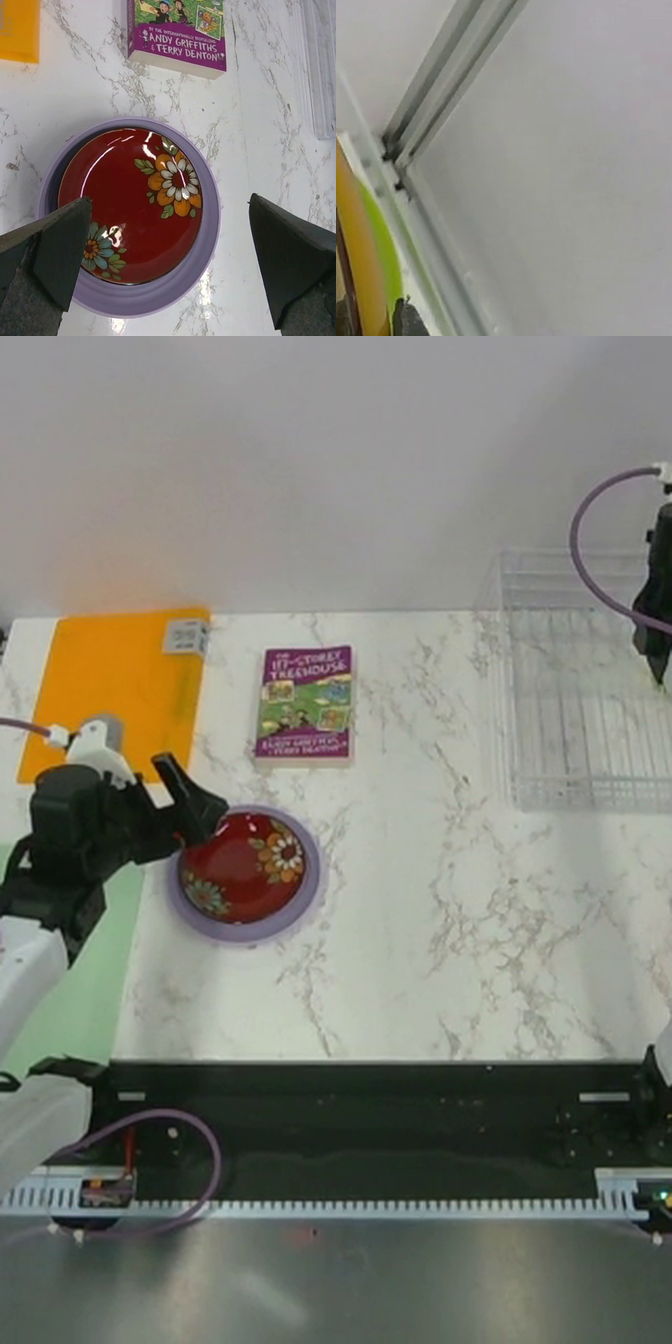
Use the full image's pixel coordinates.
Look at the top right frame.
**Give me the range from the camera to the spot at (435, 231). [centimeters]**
~49.9 cm

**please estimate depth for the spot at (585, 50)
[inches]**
~14.0 in

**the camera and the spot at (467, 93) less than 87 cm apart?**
yes

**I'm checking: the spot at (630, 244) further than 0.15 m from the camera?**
yes

